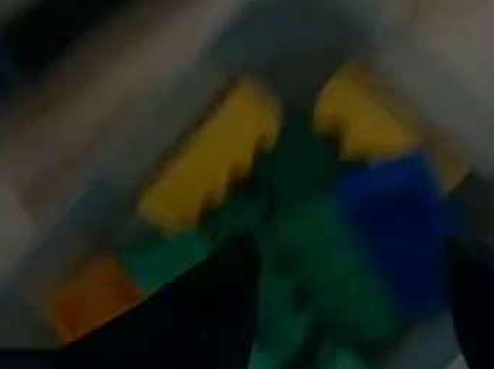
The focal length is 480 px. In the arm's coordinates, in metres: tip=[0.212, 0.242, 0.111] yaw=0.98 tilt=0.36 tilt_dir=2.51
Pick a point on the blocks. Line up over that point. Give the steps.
Blocks: at (327, 201)
Where the gripper would land: (339, 227)
Offset right in the picture ~ -0.005 m
Offset up in the picture ~ 0.010 m
Picture right, in the arm's axes = (cos(yaw), sin(yaw)) = (cos(0.98), sin(0.98)) = (0.557, 0.830)
Picture up, in the arm's axes = (-sin(yaw), cos(yaw)) = (-0.830, 0.557)
Move = offset right * picture right + offset up * picture up = -0.005 * (0.557, 0.830) + 0.010 * (-0.830, 0.557) = (-0.011, 0.001) m
Goal = tip + move = (0.212, 0.242) + (-0.011, 0.001) = (0.201, 0.243) m
Distance to move = sqrt((-0.011)**2 + 0.001**2) = 0.011 m
Lined up to begin with (within 0.02 m)? 0.011 < 0.02, so yes
